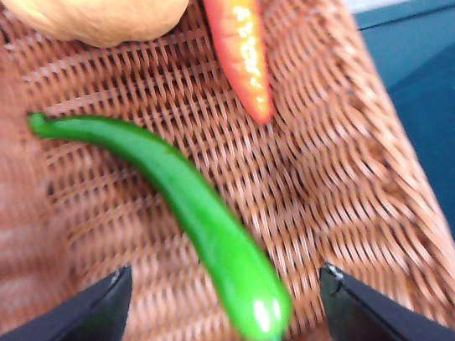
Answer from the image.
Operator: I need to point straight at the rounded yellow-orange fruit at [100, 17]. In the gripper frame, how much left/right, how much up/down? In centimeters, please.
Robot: You'd move 6.0 centimeters to the left and 9.0 centimeters up.
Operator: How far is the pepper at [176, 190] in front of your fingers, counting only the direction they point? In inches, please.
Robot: About 2.4 inches.
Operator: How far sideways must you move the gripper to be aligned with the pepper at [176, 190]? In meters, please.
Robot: About 0.025 meters to the left.
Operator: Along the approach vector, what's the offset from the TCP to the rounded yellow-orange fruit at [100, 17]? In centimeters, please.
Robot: 8.7 centimeters or so.
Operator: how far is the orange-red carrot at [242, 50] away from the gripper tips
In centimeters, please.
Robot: 12.3 centimeters in a straight line.
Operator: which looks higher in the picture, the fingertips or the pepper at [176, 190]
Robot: In the picture, the pepper at [176, 190] appears higher than the fingertips.
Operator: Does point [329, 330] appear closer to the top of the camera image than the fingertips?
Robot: No.
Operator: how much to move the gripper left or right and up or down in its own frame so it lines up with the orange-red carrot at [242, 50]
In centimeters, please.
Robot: Aligning the claw with the orange-red carrot at [242, 50] in gripper coordinates takes 0.8 centimeters to the right and 7.5 centimeters up.
